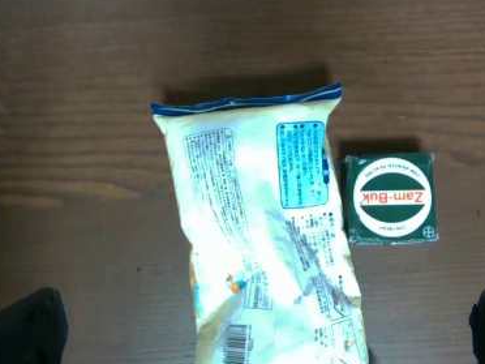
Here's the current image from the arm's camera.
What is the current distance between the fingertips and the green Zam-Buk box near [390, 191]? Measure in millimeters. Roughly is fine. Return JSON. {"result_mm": 222}
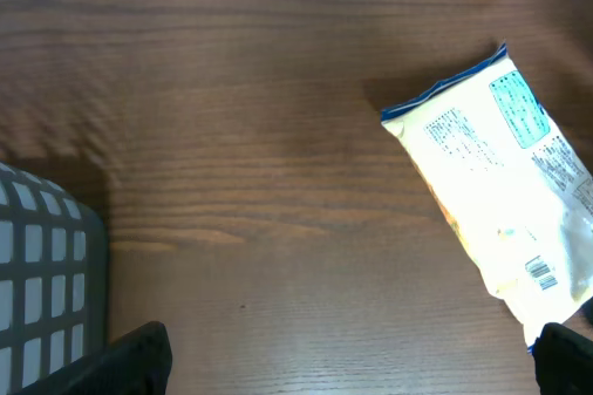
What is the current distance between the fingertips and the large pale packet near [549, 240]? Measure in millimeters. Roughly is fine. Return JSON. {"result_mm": 255}
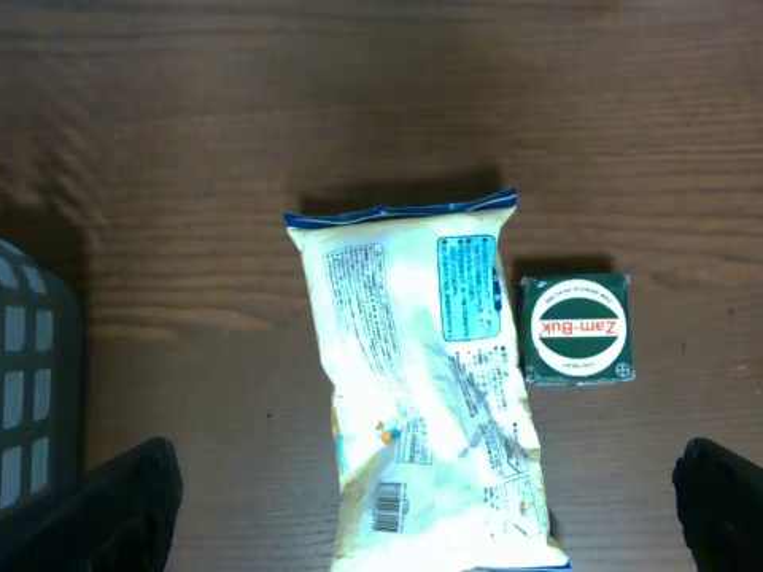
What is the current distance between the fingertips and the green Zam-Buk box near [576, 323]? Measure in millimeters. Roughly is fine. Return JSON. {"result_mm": 222}
